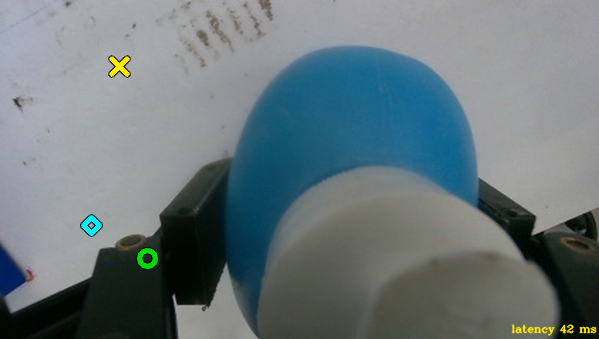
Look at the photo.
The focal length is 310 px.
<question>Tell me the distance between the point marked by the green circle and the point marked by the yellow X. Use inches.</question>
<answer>About 6.8 inches, straight-line.</answer>
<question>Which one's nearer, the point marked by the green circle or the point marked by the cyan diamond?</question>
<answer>The point marked by the green circle, it seems.</answer>
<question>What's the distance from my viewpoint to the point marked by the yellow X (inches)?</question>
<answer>8.0 inches from the camera.</answer>
